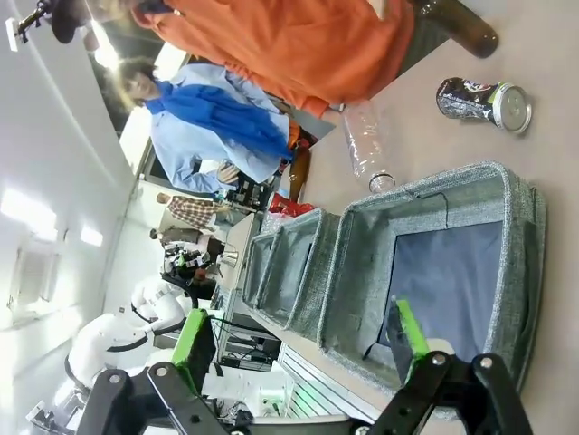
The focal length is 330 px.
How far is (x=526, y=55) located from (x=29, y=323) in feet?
11.907

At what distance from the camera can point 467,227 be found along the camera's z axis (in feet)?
1.127

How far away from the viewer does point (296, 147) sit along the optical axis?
1.365 meters

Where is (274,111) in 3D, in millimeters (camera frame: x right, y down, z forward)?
(-63, -454, 1283)

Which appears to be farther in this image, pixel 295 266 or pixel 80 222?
pixel 80 222

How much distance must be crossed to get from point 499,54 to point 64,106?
3.163 m

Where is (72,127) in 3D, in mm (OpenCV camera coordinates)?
(-2122, -944, 2630)

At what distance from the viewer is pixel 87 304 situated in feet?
13.181

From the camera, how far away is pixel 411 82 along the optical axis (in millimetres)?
555

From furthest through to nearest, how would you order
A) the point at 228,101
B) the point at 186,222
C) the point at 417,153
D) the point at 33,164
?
the point at 186,222 > the point at 33,164 > the point at 228,101 > the point at 417,153

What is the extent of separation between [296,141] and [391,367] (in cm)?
111.6

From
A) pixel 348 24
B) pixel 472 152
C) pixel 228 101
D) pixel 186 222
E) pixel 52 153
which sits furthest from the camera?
pixel 186 222

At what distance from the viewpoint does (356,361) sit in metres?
0.404

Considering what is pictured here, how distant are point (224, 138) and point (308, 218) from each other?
73.6 cm

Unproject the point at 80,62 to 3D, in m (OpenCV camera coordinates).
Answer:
(-1.925, -1.475, 2.326)

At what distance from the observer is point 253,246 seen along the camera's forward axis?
110.0 centimetres

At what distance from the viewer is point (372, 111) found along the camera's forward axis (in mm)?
676

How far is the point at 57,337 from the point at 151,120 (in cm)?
324.4

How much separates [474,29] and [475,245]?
0.291 meters

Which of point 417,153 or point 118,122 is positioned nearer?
point 417,153

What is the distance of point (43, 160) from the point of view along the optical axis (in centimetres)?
225.6

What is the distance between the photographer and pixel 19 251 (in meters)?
2.088
